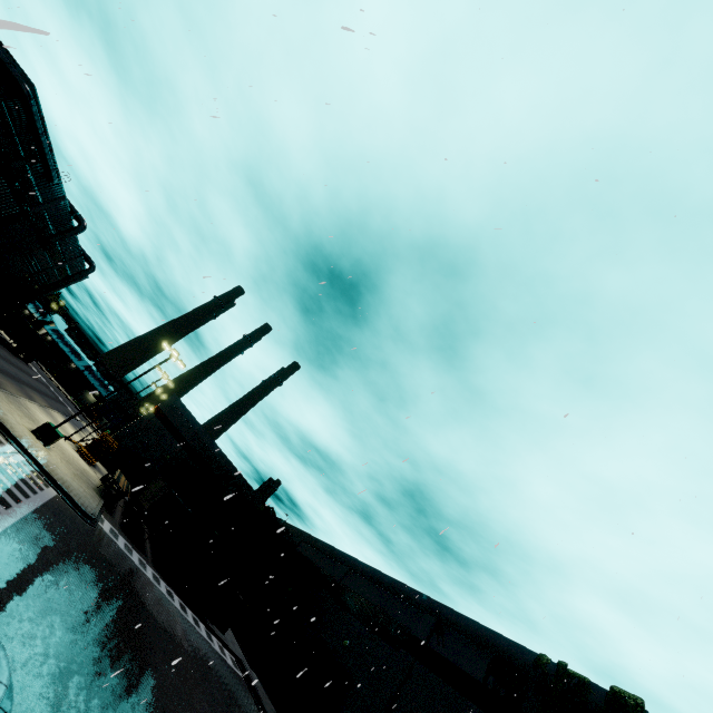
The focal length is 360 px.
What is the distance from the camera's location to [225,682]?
785 inches

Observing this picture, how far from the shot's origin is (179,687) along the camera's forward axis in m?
13.9

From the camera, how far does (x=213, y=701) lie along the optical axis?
16.0m

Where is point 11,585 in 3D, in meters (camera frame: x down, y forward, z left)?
(6.09, 9.48, 9.17)

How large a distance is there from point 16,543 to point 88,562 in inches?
209

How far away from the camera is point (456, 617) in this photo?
21812mm

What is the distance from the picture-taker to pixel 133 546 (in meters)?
25.6

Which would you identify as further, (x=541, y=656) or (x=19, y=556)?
(x=541, y=656)

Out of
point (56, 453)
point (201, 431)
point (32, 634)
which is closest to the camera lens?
point (32, 634)

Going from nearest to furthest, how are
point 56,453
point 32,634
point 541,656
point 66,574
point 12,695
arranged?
point 12,695 → point 32,634 → point 66,574 → point 541,656 → point 56,453

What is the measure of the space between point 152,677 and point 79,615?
361cm

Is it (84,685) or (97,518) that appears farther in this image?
(97,518)

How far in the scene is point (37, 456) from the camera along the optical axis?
2005cm

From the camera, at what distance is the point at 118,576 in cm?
1767

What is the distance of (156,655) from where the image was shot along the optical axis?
565 inches

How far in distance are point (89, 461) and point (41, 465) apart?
53.1 ft

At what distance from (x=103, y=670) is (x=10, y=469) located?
1065 centimetres

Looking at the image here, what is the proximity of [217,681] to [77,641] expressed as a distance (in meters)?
12.5

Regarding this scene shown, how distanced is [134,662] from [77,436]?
39.3 metres

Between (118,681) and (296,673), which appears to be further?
(296,673)

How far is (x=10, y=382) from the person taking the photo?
32375 mm

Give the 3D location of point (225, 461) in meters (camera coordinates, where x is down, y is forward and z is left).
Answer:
(14.32, 48.50, 17.81)

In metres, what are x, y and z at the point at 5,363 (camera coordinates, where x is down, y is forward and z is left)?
(0.77, 38.06, 37.53)
